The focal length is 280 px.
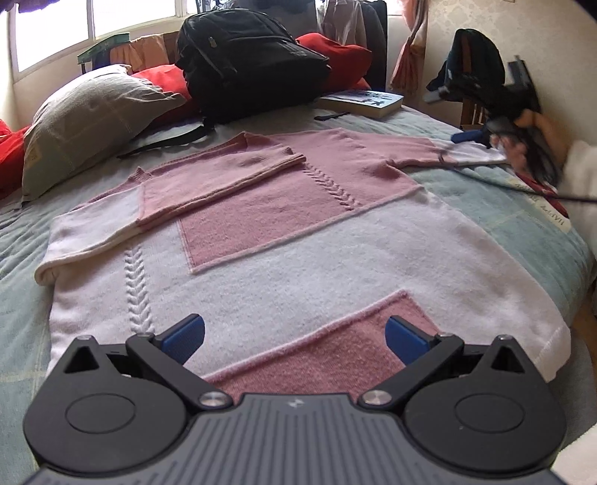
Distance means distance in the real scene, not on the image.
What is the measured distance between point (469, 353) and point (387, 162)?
32.4cm

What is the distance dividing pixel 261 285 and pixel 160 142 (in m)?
0.444

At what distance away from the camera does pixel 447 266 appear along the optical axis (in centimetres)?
22.7

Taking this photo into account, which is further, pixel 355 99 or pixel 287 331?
pixel 355 99

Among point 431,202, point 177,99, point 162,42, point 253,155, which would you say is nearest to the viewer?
point 431,202

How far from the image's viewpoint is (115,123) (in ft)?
1.554

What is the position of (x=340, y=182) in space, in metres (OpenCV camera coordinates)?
(0.054, -0.083, 0.328)

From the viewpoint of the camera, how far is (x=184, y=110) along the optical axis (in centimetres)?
59.0

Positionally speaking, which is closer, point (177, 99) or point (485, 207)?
point (485, 207)

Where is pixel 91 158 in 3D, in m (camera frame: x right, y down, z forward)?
(-0.450, -0.206, 0.468)

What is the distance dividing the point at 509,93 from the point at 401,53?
1.999 m

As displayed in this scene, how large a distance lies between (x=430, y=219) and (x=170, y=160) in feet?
1.384

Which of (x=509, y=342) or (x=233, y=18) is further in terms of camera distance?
(x=233, y=18)

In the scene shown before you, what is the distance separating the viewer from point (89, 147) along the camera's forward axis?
45.4 centimetres

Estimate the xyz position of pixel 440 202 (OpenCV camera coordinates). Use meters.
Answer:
(0.169, -0.057, 0.290)

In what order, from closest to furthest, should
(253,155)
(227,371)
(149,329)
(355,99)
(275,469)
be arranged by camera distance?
(275,469), (227,371), (149,329), (253,155), (355,99)

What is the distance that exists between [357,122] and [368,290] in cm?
48.6

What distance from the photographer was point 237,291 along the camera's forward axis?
0.689 ft

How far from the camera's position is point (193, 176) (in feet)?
1.144

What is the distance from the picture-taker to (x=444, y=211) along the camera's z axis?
0.279 m

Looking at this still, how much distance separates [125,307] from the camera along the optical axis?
0.642 ft

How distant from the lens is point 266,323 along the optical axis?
7.39 inches

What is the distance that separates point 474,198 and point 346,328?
0.299m
